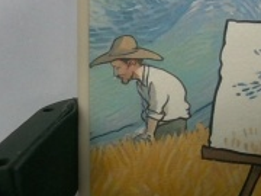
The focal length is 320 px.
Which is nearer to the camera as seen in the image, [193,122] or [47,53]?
[193,122]

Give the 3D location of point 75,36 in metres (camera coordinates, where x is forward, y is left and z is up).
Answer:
(0.102, 0.016, 0.019)

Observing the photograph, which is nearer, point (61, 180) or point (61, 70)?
point (61, 180)

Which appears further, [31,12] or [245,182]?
[31,12]

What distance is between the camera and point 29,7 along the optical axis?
0.11m

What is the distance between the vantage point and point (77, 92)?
90mm

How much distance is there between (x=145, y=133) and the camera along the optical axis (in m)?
0.08

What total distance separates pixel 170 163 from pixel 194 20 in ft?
0.12

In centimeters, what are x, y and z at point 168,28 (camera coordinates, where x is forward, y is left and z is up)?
(8.4, -1.1, 1.9)

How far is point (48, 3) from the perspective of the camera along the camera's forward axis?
4.38 inches

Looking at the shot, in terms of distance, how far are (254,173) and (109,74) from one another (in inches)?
1.82

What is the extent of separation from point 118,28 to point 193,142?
0.04m

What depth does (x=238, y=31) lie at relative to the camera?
0.265 ft

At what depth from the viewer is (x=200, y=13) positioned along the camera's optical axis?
0.272 feet

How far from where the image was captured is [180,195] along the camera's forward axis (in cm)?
7.9

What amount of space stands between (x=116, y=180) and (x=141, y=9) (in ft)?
0.15

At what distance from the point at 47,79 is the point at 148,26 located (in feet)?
0.14

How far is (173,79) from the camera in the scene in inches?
3.25

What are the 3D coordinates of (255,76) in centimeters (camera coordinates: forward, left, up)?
(7.9, -3.3, 0.6)

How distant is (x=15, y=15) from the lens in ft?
0.37
